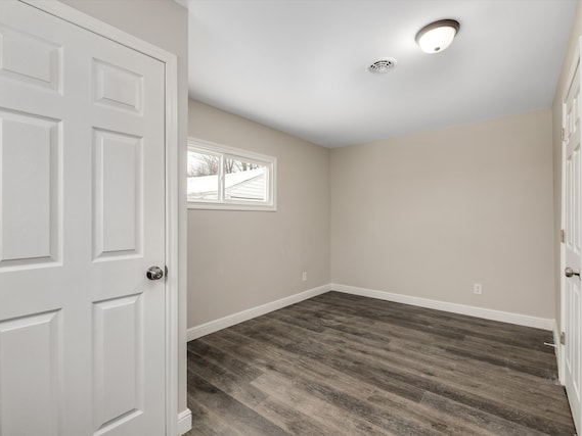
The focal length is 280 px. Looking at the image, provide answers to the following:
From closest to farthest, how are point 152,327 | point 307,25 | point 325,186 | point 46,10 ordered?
point 46,10, point 152,327, point 307,25, point 325,186

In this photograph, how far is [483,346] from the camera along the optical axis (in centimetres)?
278

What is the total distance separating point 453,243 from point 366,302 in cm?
146

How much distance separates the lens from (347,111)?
3.30 m

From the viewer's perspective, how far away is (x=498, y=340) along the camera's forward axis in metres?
2.92

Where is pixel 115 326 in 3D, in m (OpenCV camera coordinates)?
(-0.87, 0.53, 1.40)

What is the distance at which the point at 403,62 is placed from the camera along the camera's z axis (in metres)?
2.27

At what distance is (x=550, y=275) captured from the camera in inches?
126

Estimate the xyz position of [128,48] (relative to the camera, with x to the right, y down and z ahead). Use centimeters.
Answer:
(-82, -85, 143)

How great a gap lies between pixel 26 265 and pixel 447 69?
3.02 meters

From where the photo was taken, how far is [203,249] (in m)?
3.07

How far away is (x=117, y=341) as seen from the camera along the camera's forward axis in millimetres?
1405

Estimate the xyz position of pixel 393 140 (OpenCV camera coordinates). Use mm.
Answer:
(1547, -1179, 4312)

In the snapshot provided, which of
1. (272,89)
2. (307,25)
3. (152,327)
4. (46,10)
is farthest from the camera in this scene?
(272,89)

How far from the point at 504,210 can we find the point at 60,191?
4228mm

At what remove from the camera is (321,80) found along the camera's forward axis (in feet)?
8.39

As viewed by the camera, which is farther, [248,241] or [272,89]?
[248,241]

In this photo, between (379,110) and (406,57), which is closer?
(406,57)

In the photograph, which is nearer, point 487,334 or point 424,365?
point 424,365

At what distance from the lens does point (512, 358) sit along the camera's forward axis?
2.53 m

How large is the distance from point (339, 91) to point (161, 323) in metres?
2.50

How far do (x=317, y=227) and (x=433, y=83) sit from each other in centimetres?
267

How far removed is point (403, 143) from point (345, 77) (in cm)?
208
